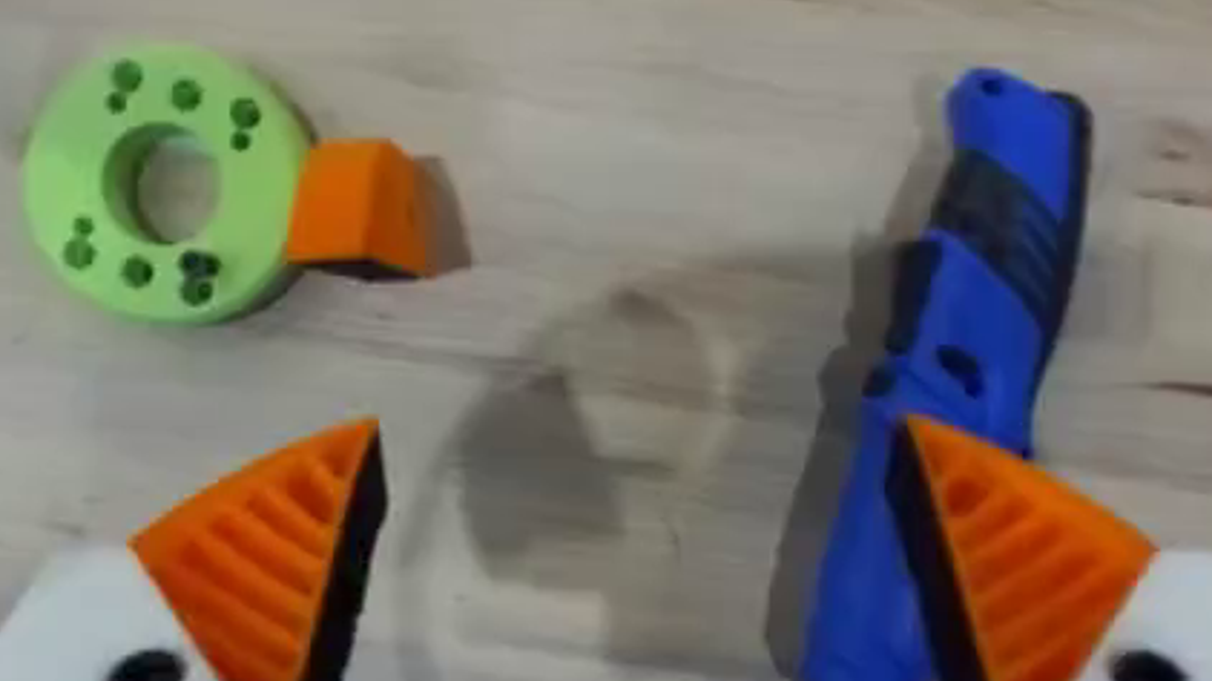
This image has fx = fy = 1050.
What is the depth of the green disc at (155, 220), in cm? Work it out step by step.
True size ≈ 8.4 cm
Opposite edges: (139, 318), (184, 48)
Size in the image = √((184 - 139)² + (318 - 48)²) = 274 px
Distance from the camera = focal length × true size / size in the image = 1050 × 8.4 / 274 = 32.2 cm
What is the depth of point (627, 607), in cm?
35.1
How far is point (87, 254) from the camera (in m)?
0.33
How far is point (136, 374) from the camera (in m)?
0.35
